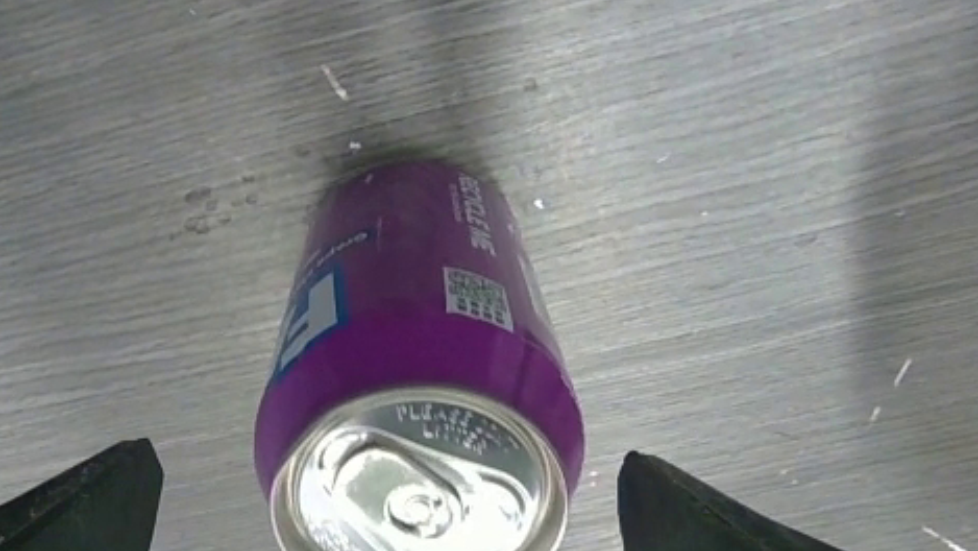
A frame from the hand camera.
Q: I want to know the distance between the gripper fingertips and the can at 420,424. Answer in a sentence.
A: It's 0.015 meters.
